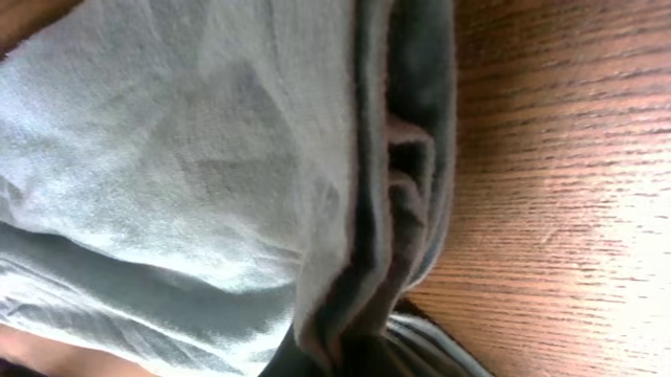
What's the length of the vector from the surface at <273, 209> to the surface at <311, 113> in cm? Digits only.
3.0
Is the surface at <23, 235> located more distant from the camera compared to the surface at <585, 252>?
yes
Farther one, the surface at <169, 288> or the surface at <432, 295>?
surface at <169, 288>
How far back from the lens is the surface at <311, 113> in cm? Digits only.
7.1
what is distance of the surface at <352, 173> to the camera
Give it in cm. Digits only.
7.0
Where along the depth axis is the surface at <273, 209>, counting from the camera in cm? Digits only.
8.8
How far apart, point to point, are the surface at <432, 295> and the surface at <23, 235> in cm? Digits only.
18.2
